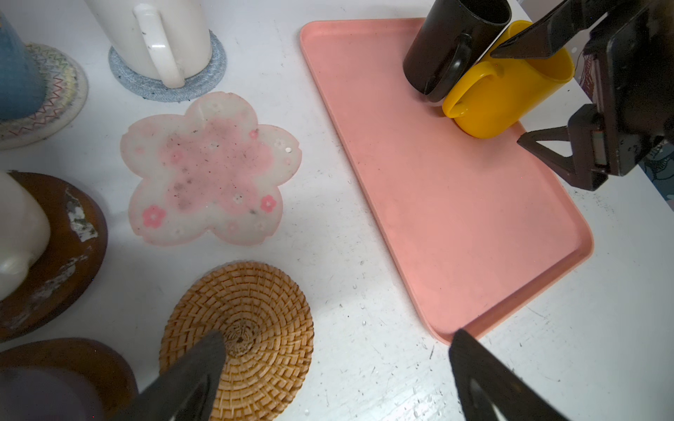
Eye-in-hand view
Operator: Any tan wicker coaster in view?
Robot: Yep.
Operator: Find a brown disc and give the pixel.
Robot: (73, 247)
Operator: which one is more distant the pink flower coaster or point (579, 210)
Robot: Point (579, 210).
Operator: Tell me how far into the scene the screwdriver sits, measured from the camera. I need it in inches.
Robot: No screwdriver in view, so I can't say.
